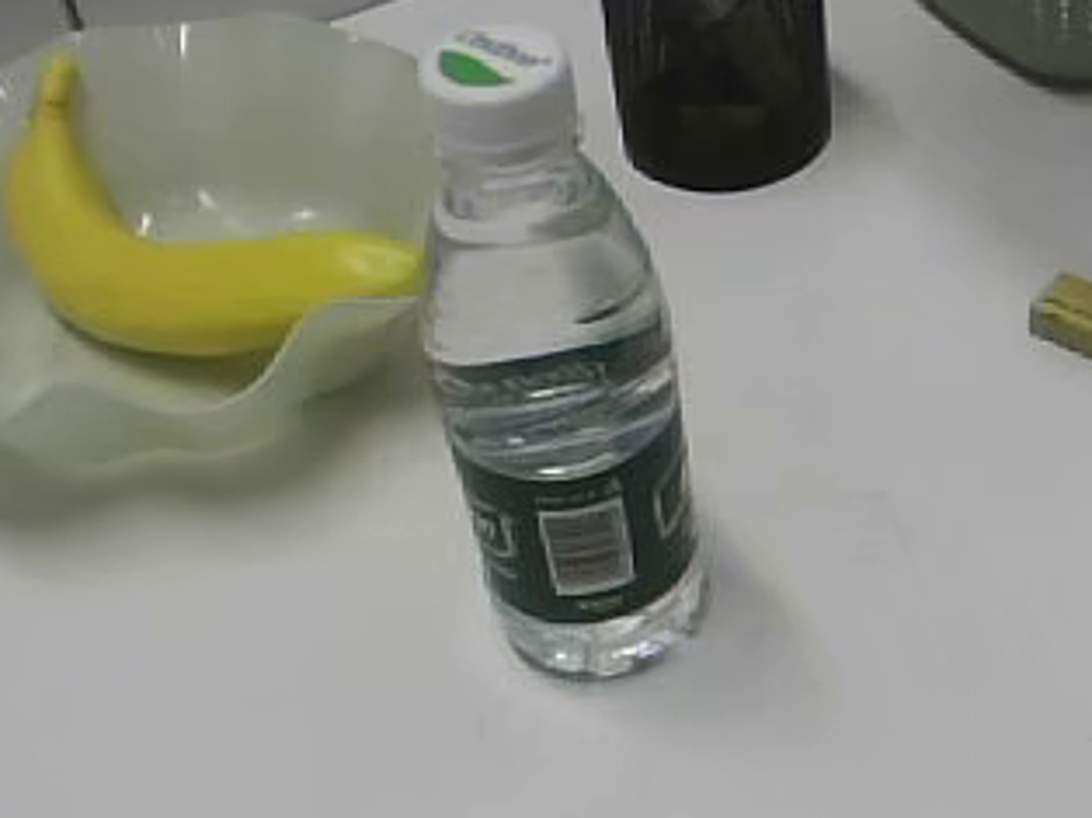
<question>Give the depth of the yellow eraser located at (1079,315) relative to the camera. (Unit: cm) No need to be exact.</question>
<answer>53 cm</answer>
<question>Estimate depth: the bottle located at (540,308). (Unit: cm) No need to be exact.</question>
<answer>36 cm</answer>
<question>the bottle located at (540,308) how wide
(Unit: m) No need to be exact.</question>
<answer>0.05 m</answer>
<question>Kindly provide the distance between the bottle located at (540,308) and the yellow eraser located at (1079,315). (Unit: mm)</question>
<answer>217 mm</answer>
